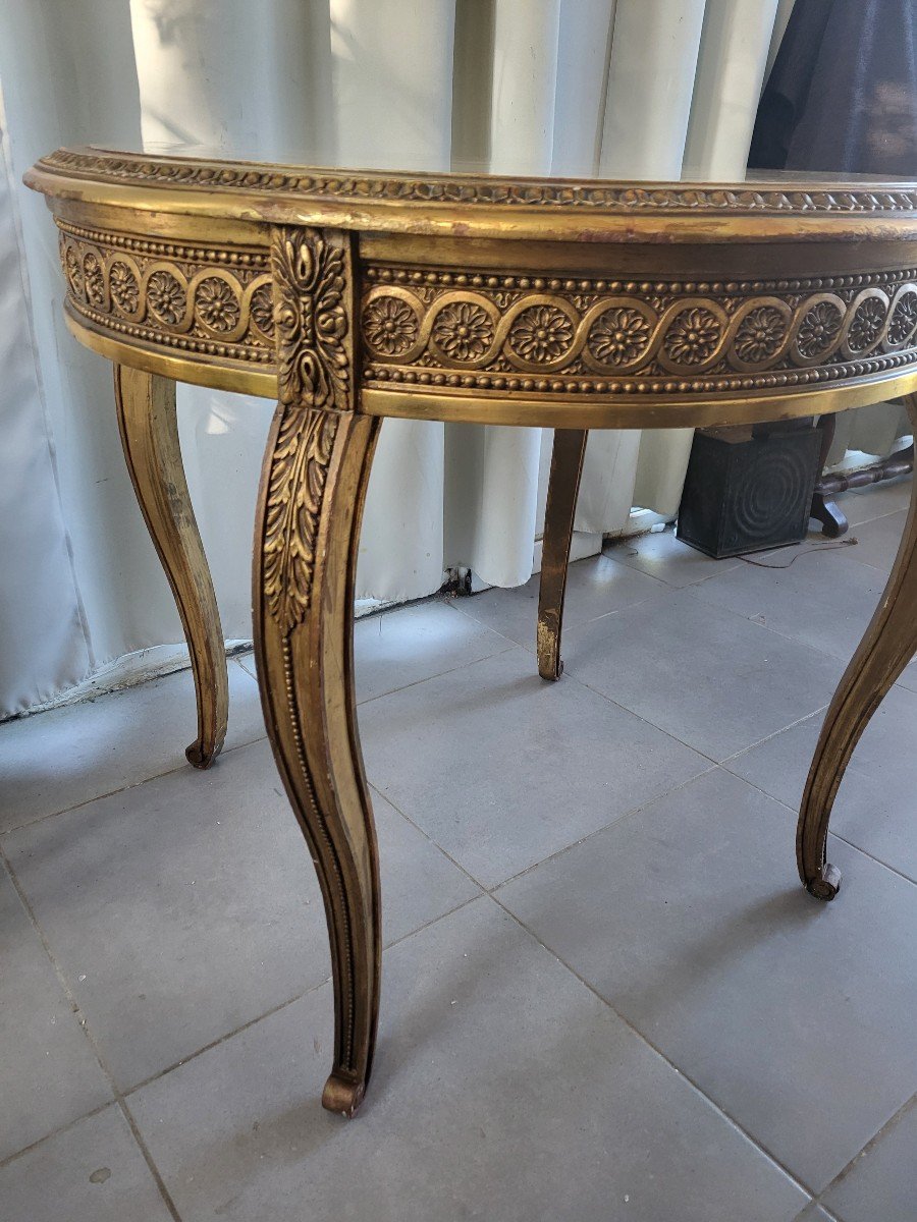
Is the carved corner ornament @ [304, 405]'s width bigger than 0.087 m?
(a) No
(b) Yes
a
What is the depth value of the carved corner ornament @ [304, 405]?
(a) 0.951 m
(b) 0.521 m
a
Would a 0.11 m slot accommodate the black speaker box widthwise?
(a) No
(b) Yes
a
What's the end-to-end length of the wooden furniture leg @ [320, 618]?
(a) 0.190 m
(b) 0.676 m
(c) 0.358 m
b
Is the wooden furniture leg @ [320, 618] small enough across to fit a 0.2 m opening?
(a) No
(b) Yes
b
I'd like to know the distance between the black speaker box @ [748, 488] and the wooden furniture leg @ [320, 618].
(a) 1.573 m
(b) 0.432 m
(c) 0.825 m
a
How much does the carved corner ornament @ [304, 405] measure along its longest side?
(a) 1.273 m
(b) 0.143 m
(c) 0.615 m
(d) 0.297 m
d
